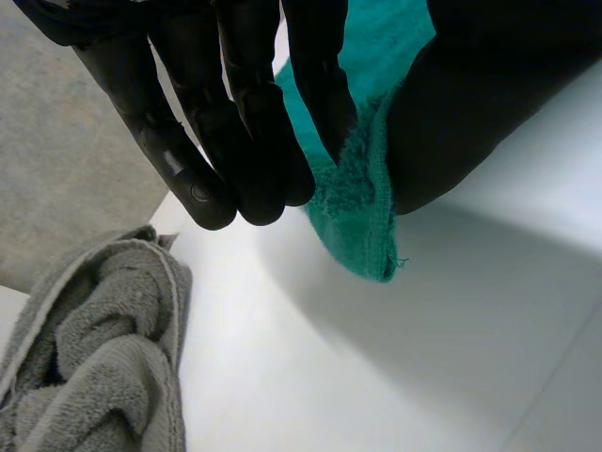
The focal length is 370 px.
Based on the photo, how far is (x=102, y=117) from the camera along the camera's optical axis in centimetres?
50.4

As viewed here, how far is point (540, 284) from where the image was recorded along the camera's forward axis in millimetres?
187

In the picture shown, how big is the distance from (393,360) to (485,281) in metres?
0.068

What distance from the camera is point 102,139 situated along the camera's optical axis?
1.682 feet

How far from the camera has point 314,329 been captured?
0.248 m

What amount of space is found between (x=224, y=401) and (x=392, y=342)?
12.9 cm

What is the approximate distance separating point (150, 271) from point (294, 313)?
0.139 meters

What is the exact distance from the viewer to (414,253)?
235mm

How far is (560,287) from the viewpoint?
0.183 metres

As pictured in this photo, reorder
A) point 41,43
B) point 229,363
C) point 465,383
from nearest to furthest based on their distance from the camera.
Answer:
1. point 465,383
2. point 229,363
3. point 41,43

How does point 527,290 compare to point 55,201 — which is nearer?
point 527,290

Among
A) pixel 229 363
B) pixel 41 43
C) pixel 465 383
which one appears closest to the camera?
pixel 465 383

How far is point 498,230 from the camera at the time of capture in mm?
212

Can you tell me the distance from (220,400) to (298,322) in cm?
8.0

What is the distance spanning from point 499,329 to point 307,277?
129 millimetres

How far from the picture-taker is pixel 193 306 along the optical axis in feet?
1.059

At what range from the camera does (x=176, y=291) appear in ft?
1.026

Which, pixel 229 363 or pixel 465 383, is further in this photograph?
pixel 229 363

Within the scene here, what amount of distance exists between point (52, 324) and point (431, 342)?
0.901 feet

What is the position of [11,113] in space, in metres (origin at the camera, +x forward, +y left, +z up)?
(0.459, 0.364, 0.145)

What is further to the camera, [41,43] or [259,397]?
[41,43]

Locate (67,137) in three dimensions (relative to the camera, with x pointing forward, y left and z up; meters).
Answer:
(0.493, 0.316, 0.124)

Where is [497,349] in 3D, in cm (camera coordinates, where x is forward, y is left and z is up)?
(18.6, -9.9, -6.1)
